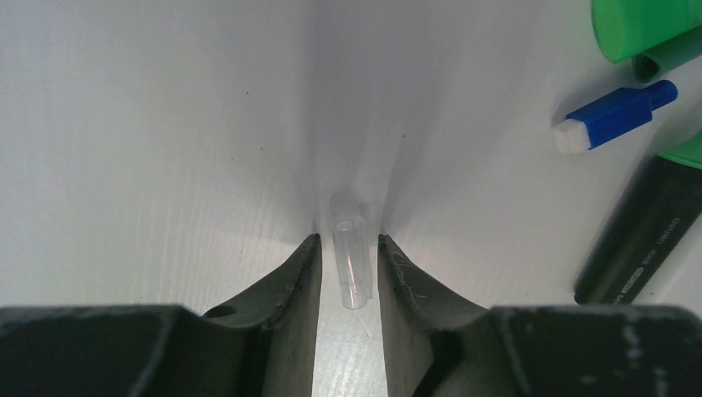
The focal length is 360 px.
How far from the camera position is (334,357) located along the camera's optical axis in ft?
0.587

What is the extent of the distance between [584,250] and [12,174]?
0.239 metres

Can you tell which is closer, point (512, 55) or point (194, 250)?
point (512, 55)

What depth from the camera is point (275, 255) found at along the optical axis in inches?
6.06

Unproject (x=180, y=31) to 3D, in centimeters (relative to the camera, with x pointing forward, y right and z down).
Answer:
(11.9, -5.8, -5.7)

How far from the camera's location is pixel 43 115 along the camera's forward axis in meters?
0.127

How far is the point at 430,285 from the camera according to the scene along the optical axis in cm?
9.2

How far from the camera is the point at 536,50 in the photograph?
12.6cm

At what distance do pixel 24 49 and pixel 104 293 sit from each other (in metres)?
0.100

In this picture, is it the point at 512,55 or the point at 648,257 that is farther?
the point at 648,257

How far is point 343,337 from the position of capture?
0.174m

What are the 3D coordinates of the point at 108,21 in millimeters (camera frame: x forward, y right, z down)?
(117, -81, -59)

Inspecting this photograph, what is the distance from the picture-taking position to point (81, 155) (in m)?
0.133

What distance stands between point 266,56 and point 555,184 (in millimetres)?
125

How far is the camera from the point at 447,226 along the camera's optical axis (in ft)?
0.500

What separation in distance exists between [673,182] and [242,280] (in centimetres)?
17.9

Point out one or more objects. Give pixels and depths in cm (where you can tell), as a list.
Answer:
- blue cap (617,117): 12.6 cm
- green cap (641,25): 11.4 cm
- small clear pen cap (349,263)
- thick black-barrelled marker (641,240): 14.6 cm
